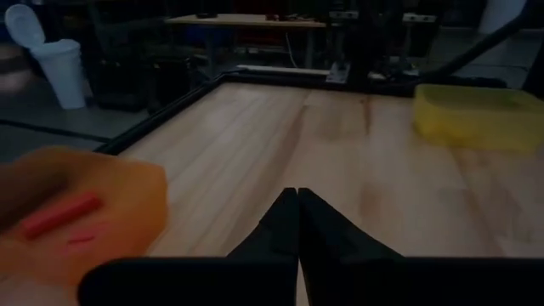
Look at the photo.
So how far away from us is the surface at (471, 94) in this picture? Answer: Roughly 20.3 inches.
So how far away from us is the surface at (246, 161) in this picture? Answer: Roughly 17.0 inches.
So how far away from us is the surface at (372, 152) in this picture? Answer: Roughly 17.6 inches.
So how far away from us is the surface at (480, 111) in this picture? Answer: Roughly 16.9 inches.
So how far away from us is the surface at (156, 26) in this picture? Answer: Roughly 125.8 inches.
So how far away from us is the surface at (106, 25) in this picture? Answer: Roughly 113.5 inches.
